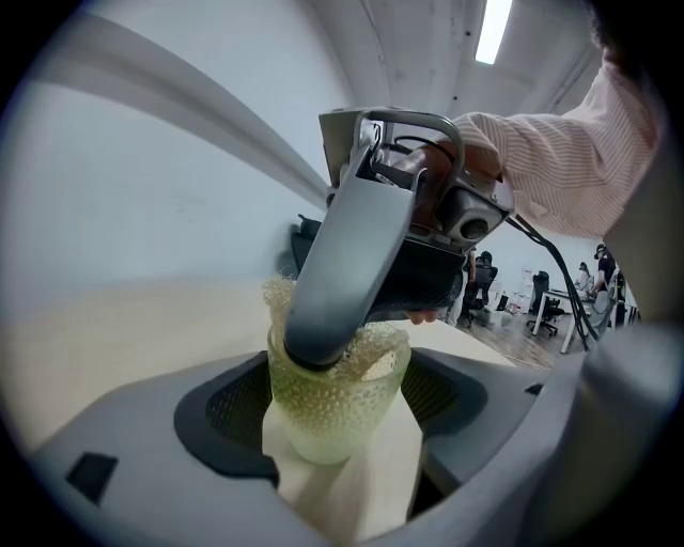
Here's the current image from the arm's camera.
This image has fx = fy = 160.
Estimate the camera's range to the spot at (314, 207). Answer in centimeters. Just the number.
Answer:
131.6
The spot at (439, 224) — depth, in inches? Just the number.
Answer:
4.2
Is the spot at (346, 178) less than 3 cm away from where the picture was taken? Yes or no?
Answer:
No.
